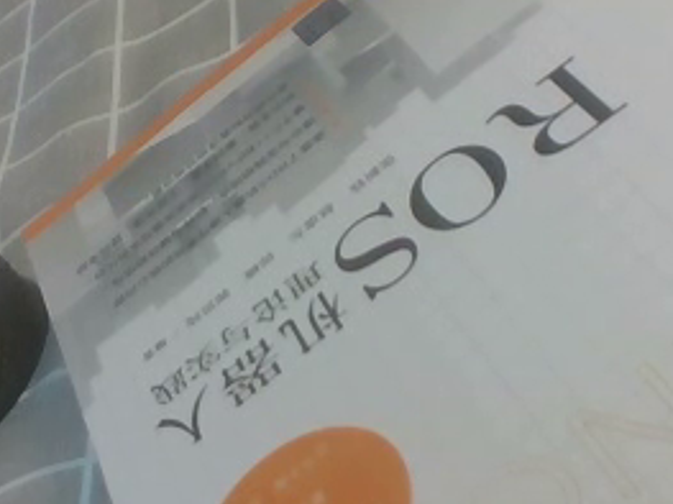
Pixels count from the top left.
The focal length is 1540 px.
- Pixel (x=72, y=226) is how far from the camera in cm? Format: JSON
- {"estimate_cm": 43.2}
- Pixel (x=397, y=282) is how far from the camera in cm? Format: JSON
- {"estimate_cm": 33.1}
- Pixel (x=380, y=167) is how far from the camera in cm? Format: JSON
- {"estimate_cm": 36.2}
